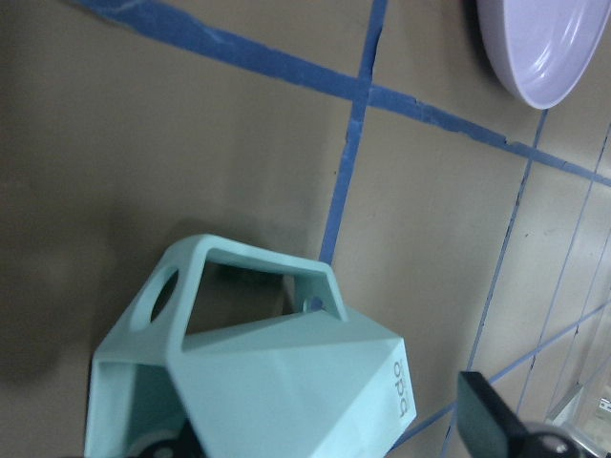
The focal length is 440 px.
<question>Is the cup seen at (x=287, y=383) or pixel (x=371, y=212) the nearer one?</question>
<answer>cup seen at (x=287, y=383)</answer>
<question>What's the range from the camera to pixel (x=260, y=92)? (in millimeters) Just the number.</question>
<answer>160</answer>
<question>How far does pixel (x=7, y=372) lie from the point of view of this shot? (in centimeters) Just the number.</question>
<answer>12.5</answer>
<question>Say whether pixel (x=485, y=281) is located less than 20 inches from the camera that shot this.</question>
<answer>Yes.</answer>
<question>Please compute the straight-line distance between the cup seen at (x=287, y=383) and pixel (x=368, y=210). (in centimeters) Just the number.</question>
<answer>11.8</answer>
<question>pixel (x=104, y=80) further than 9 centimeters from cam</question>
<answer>Yes.</answer>
